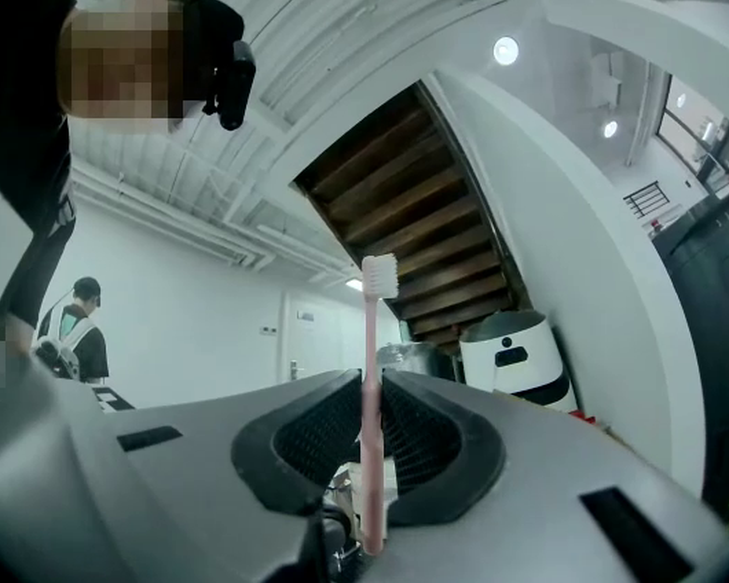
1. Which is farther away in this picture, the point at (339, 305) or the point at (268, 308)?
The point at (339, 305)
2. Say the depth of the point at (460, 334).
6.6 ft
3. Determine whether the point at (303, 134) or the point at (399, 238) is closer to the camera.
The point at (303, 134)
